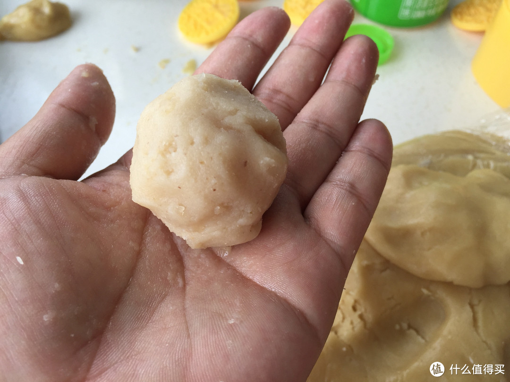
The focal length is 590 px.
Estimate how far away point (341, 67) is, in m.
0.22
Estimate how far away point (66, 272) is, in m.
0.16
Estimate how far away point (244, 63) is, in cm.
23.0
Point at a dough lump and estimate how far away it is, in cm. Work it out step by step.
Pixel: (208, 161)
Edges: (199, 75), (217, 245)
Size in the image = √((217 - 199)² + (245 - 75)²) = 171 px
Real size ≈ 4.9 cm
Depth = focal length · real size / size in the image = 590 · 4.9 / 171 = 16.9 cm
